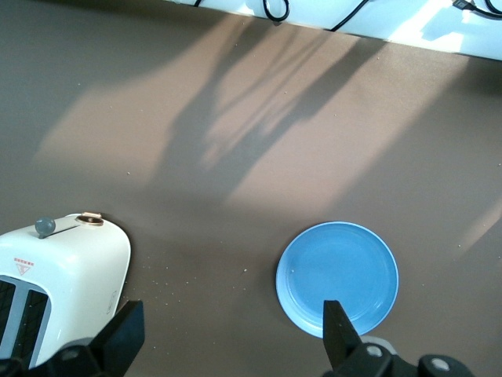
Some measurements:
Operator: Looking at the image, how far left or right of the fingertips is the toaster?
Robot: left by 21.7 centimeters
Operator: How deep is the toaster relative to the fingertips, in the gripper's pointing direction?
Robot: about 19.4 centimeters
